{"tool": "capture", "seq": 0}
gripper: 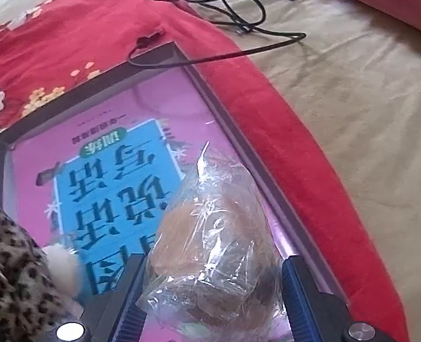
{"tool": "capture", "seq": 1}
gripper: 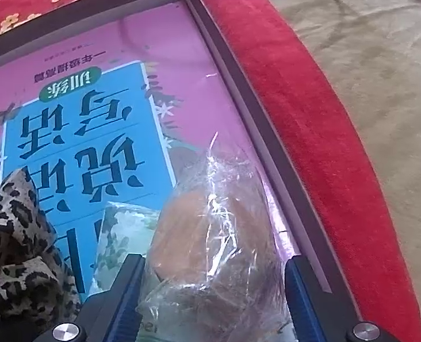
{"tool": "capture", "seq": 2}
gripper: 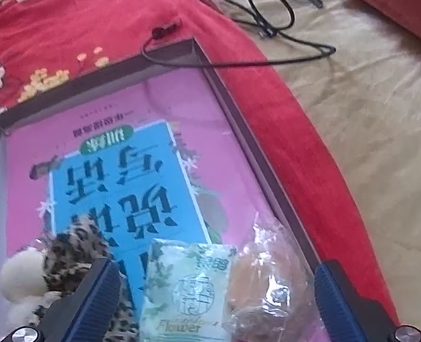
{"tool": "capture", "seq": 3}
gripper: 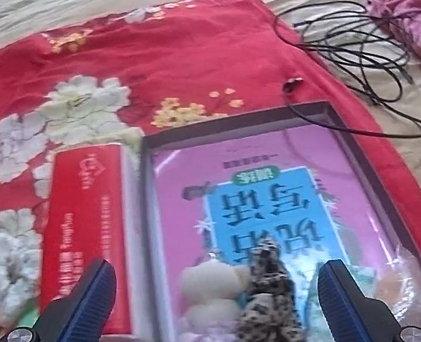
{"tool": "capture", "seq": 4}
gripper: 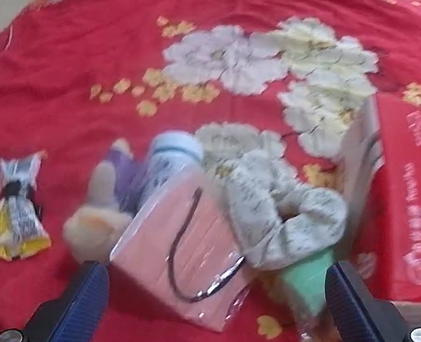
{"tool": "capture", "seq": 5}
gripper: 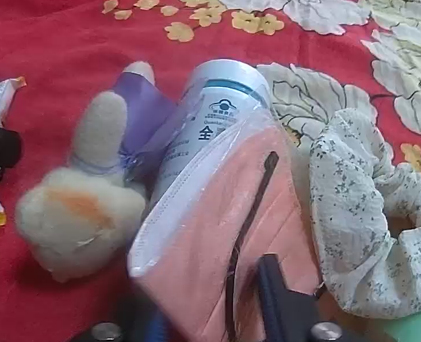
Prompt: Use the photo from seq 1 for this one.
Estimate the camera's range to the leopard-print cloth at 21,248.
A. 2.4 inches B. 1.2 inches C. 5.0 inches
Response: C

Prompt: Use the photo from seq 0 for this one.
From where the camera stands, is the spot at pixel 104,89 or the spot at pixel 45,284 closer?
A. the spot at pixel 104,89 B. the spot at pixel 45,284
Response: B

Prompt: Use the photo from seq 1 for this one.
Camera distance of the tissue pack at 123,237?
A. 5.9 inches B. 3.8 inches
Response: A

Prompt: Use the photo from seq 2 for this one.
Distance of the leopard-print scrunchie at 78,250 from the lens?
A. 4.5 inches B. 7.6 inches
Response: B

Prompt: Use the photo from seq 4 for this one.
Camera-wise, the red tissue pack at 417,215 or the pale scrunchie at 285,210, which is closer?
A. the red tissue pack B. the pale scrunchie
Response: A

